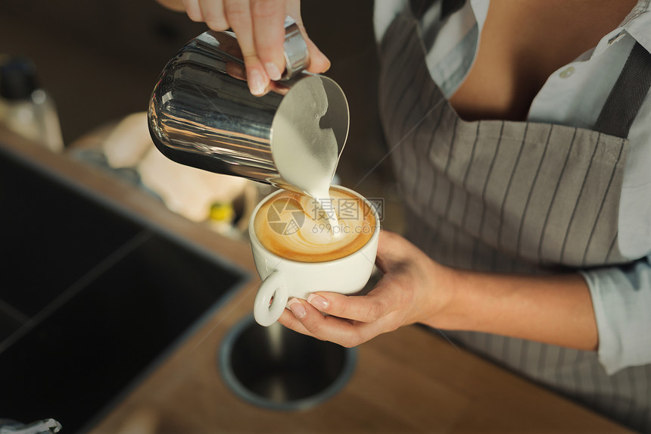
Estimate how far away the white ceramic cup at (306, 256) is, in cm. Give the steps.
Endpoints: (277, 190), (277, 320)
Actual size: about 12.0 cm
Size in the image = 320 - 190 = 130 px
Focal length: about 520 px
Depth = focal length * actual size / size in the image = 520 * 12.0 / 130 = 48.0 cm
